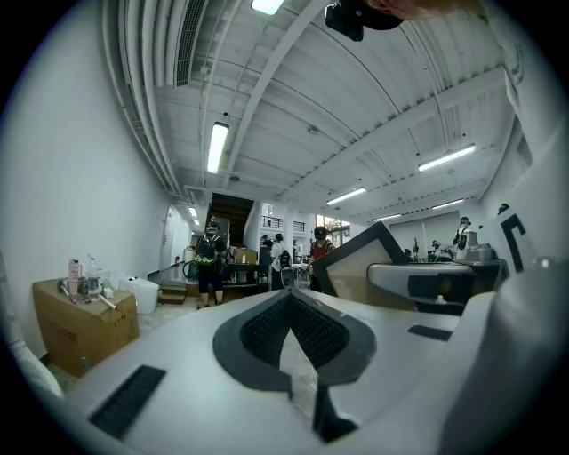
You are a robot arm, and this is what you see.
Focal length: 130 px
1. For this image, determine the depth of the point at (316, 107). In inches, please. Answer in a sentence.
From where the picture was taken, the point at (316, 107) is about 52.3 inches away.
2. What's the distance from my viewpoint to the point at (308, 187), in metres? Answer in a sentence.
The range from the camera to the point at (308, 187) is 3.456 metres.
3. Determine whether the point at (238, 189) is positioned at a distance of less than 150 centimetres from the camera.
no
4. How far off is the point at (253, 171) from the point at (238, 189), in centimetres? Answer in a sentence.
Going straight from the point at (238, 189) to the point at (253, 171) covers 83.8 centimetres.
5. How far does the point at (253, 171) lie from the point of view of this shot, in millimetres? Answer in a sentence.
The point at (253, 171) sits 2788 millimetres from the camera.
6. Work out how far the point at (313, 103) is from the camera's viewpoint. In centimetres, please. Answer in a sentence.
Along the camera's viewing axis, the point at (313, 103) is 128.4 centimetres out.
